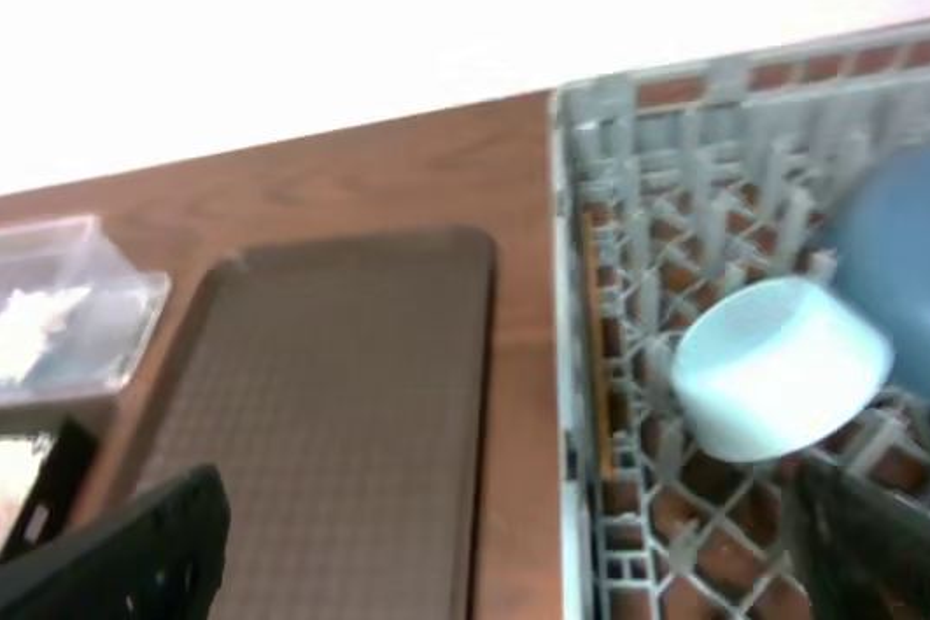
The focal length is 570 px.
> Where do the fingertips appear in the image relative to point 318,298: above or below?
below
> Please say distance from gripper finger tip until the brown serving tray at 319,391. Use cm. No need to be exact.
41 cm
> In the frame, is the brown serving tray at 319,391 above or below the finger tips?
above
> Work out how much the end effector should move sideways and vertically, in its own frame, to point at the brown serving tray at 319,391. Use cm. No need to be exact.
15 cm left and 19 cm down
